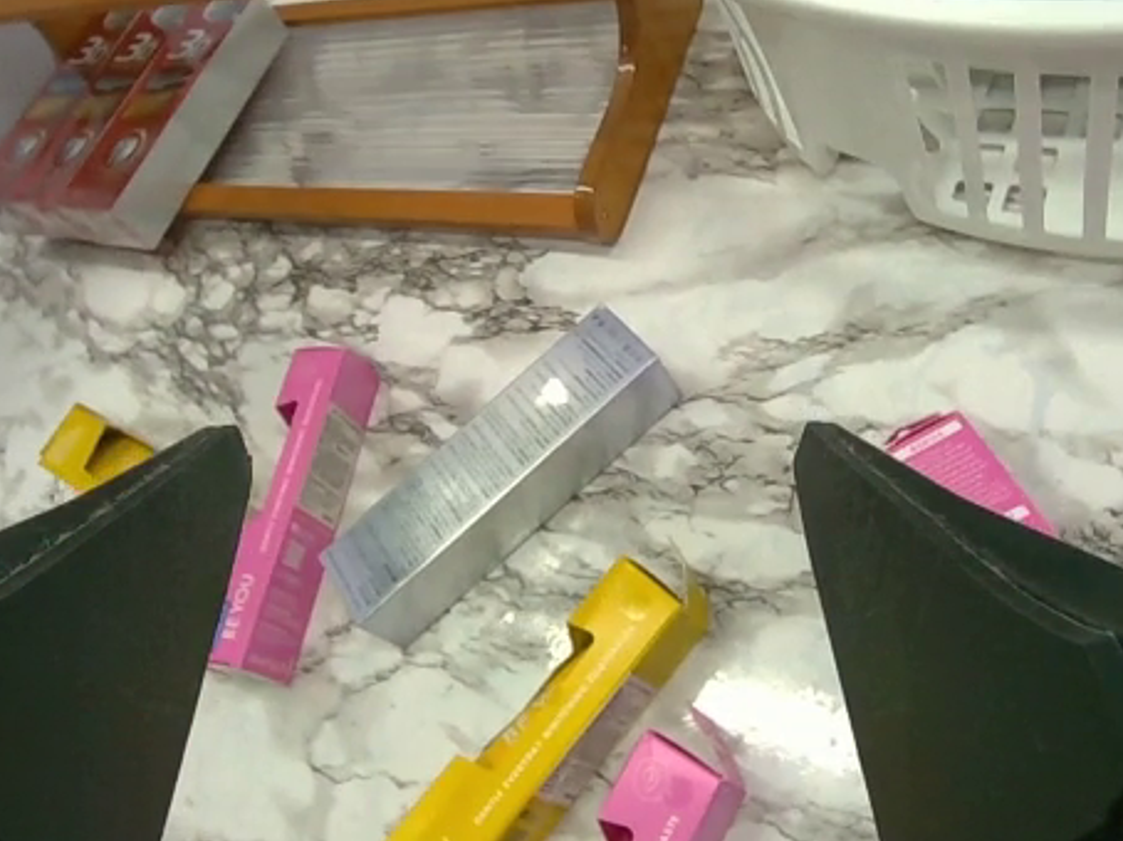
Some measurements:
Could you tell me how far apart the pink carton at column 332, row 384 and the long silver-grey toothpaste carton at column 594, row 392 really are? I need it in inches. Digits only.

5.6

Longest visible extent of the long silver-grey toothpaste carton at column 594, row 392? I need it in inches. Digits only.

6.5

For my lab report, what is the width of the long silver-grey toothpaste carton at column 594, row 392? I need it in inches. Digits only.

2.1

Is it the red toothpaste carton at column 122, row 199 or the pink carton at column 332, row 384 that's closer to the camera?

pink carton

In this picture, how far from the camera is the long silver-grey toothpaste carton at column 594, row 392? I need it in inches. Digits only.

16.3

